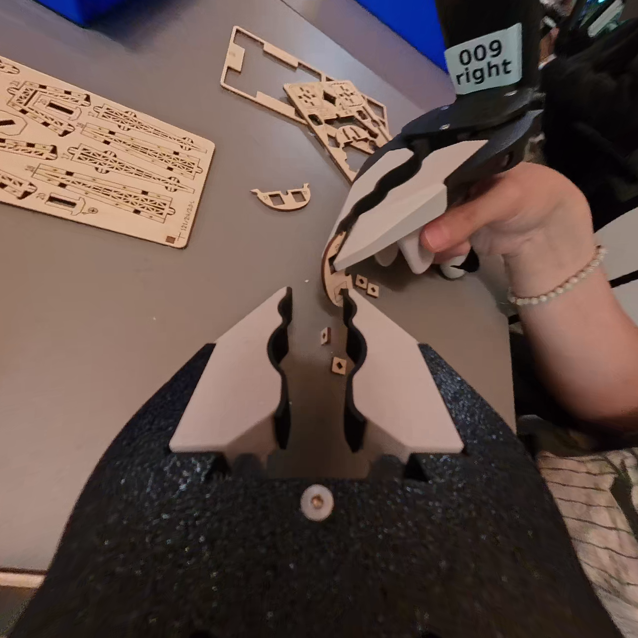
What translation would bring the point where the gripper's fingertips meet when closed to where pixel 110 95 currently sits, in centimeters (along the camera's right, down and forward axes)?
(-13.2, -12.7, 1.7)

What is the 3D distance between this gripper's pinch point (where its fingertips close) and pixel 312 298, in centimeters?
2.6

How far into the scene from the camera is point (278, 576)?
0.041 metres

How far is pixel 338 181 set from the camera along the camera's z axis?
9.08 inches

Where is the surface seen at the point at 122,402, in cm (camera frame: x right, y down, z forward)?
(-8.7, 3.7, 11.8)

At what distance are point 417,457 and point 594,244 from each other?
24.3 cm

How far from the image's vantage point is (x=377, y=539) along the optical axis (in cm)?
4.5

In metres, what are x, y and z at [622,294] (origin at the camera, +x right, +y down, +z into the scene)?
(1.945, -0.156, 1.714)

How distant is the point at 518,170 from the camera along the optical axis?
165 millimetres

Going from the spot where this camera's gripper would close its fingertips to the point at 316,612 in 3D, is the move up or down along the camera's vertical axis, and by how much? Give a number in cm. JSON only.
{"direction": "down", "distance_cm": 5.6}

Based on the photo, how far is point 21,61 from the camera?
154 mm

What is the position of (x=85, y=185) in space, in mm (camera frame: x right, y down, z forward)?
(-124, -71, 142)

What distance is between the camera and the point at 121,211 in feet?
0.475

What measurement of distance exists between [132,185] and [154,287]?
64mm

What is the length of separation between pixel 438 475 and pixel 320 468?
99mm

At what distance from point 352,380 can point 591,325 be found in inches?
9.92

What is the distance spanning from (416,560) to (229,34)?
1.209 feet

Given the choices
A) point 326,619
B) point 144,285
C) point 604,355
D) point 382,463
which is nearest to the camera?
point 326,619

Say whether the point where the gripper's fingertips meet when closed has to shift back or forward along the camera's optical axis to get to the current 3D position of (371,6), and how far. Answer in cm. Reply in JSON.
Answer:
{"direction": "forward", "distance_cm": 24.5}

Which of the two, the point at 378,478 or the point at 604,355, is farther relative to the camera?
the point at 604,355

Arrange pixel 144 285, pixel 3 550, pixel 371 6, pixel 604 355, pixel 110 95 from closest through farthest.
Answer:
1. pixel 3 550
2. pixel 144 285
3. pixel 110 95
4. pixel 604 355
5. pixel 371 6

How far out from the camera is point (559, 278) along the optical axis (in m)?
0.210

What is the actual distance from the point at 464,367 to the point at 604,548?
0.146m

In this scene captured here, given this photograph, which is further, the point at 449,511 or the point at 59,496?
the point at 59,496

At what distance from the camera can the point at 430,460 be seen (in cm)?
6.1

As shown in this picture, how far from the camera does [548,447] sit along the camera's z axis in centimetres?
24.0

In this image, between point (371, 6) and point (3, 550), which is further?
point (371, 6)
